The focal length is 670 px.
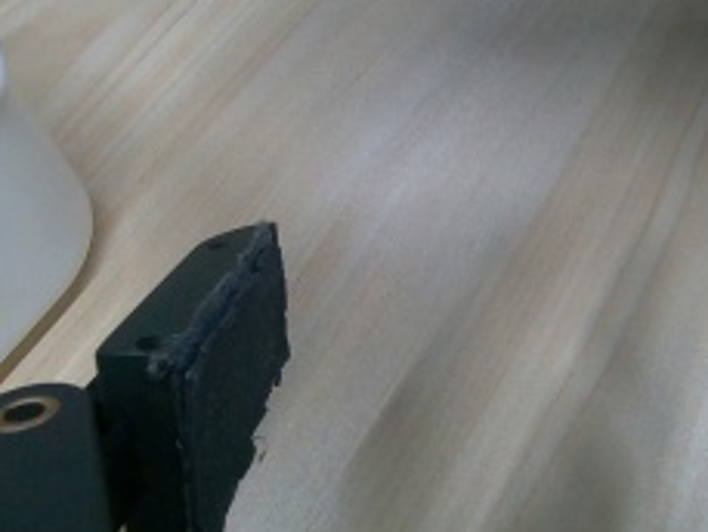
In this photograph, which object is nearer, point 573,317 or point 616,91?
point 573,317

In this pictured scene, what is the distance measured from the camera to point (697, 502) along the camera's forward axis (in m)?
0.12

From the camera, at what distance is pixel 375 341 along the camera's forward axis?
0.467 feet

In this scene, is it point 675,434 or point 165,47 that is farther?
point 165,47

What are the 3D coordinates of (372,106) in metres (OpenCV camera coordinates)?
(0.005, -0.040, 0.169)

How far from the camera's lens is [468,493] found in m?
0.13

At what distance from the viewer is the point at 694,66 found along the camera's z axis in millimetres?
160

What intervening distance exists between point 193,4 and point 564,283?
0.428ft

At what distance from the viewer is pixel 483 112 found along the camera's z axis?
16.3cm

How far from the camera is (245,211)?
0.16 metres

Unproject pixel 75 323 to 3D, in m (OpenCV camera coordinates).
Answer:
(-0.059, 0.012, 0.155)

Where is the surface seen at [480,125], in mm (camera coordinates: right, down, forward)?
(31, -35, 162)

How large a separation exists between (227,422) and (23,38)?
0.530ft

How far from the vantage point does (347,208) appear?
0.515 feet

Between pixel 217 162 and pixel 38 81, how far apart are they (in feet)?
0.20

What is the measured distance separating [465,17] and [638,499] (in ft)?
0.42

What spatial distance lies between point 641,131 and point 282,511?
4.58 inches

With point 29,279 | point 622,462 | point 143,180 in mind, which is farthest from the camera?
point 143,180

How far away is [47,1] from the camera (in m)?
0.20

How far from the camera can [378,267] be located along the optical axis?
0.15 meters

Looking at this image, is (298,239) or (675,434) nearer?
(675,434)

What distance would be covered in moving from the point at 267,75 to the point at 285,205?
0.04 metres

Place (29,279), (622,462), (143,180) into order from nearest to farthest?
(622,462) < (29,279) < (143,180)
